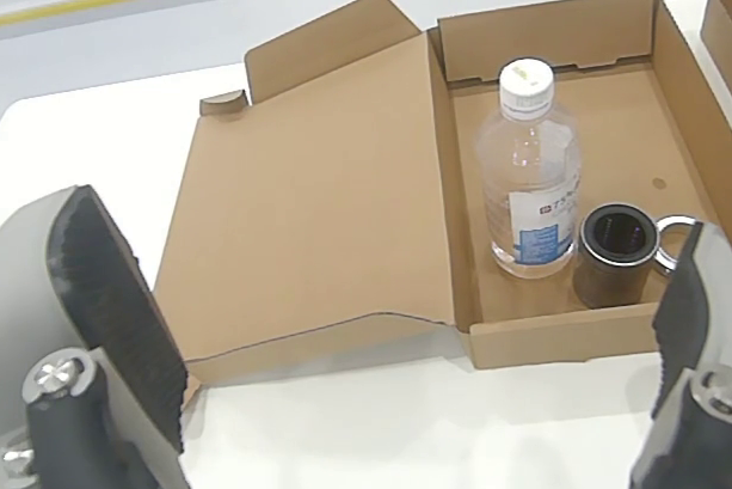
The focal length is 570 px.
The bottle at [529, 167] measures 6.1 cm across.
